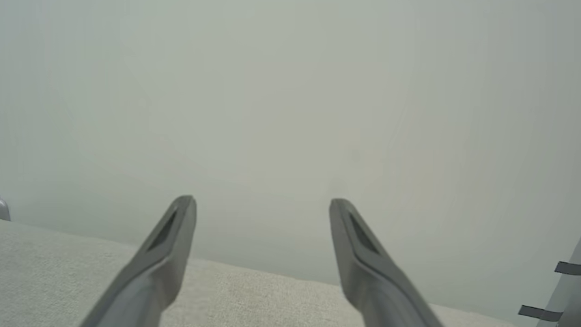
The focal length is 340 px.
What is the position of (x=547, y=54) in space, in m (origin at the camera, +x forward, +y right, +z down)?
(0.501, 0.355, -0.150)

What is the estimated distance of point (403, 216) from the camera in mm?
598

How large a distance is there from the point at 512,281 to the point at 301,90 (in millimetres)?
482

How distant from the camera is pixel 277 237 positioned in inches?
25.49

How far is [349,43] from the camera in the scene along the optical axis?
53.5 centimetres

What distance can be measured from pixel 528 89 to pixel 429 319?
56.2 cm

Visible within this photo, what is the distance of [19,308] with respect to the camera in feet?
0.982

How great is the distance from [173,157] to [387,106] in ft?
1.304

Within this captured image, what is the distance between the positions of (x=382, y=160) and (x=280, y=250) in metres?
0.258

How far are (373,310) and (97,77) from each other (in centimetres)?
70.0

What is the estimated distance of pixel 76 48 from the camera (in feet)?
1.999

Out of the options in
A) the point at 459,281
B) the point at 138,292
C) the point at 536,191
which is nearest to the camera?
the point at 138,292

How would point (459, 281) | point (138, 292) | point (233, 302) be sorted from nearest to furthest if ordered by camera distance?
point (138, 292)
point (233, 302)
point (459, 281)

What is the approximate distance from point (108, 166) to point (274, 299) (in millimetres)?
480

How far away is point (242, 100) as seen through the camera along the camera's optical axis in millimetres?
586

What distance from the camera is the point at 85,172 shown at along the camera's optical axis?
0.686m

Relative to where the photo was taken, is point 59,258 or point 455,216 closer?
point 59,258

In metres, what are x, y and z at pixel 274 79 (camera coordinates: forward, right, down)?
(0.568, -0.029, -0.140)

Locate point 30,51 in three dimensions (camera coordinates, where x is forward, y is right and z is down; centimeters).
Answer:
(62.8, -53.2, -23.2)

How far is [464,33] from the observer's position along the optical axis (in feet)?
1.675

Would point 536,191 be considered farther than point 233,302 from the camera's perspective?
Yes

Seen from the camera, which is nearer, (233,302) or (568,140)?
(233,302)

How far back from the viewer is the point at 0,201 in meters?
0.757
